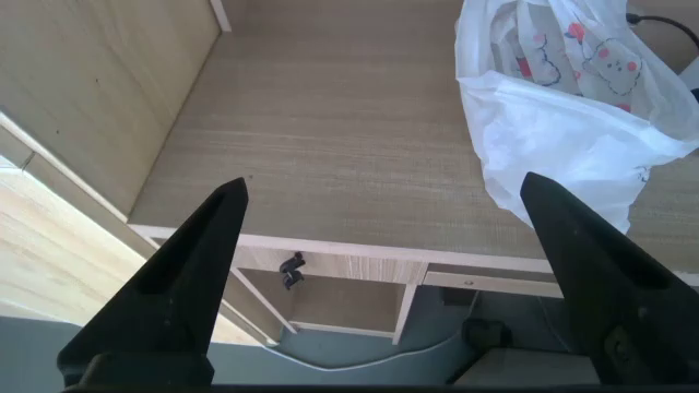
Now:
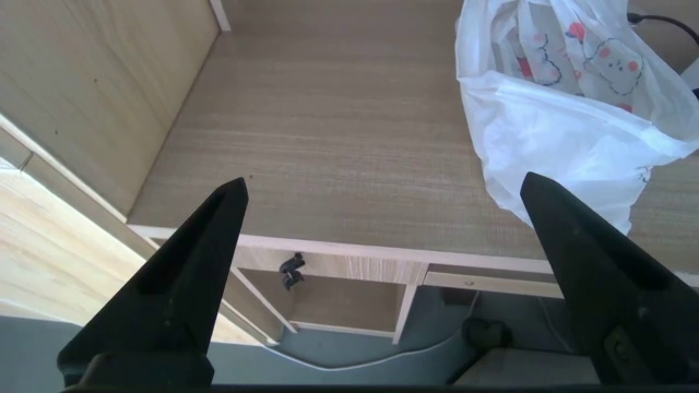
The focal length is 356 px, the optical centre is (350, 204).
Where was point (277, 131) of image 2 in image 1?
[278, 131]
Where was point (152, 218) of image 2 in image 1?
[152, 218]
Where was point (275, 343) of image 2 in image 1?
[275, 343]
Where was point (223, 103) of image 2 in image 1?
[223, 103]
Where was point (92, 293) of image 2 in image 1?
[92, 293]
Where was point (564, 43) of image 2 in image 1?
[563, 43]
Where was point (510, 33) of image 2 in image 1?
[509, 33]
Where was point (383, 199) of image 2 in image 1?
[383, 198]
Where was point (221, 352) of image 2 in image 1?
[221, 352]
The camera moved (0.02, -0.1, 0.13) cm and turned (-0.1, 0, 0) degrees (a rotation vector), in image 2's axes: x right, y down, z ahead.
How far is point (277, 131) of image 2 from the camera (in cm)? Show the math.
Same point in image 1: (278, 131)
Lens distortion: small
Corrected for the turn = (278, 131) rotated by (0.1, 0, 0) degrees = (278, 130)
Shift in x = 278 − 277 = 1 px, too small to triangulate
Depth ≈ 43.3 cm
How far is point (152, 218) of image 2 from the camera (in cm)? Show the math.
Same point in image 1: (152, 218)
Lens distortion: small
Corrected for the turn = (152, 218) rotated by (0.1, 0, 0) degrees = (152, 217)
Shift in y = 217 − 218 = -1 px, too small to triangulate
Depth ≈ 37.8 cm
